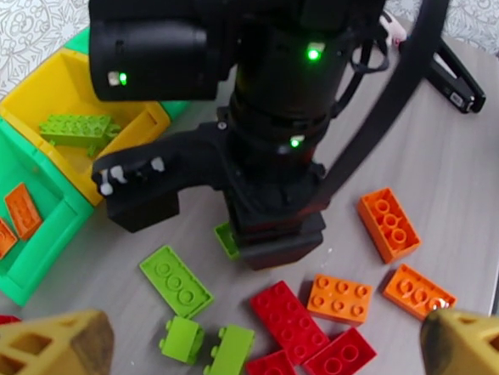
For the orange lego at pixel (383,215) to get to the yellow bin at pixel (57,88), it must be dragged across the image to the left.
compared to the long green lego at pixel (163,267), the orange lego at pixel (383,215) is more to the right in this shot.
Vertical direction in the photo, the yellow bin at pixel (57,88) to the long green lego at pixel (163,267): down.
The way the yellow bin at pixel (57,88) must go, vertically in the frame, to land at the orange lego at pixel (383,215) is down.
